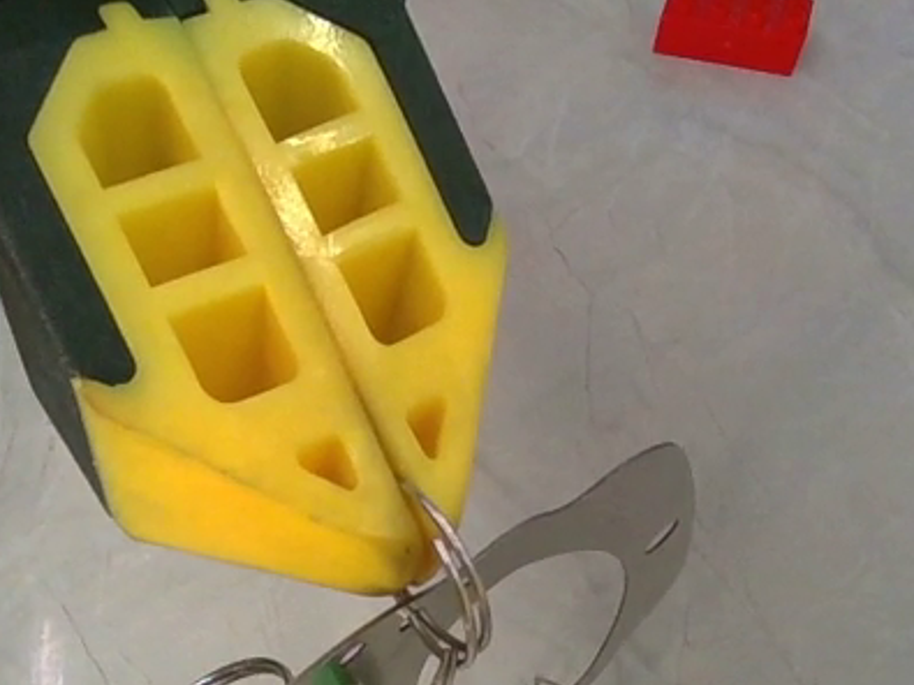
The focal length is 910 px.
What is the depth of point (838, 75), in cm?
41.1
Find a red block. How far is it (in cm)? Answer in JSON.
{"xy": [725, 24], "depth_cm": 40.7}
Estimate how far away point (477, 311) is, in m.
0.10
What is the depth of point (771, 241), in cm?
36.2
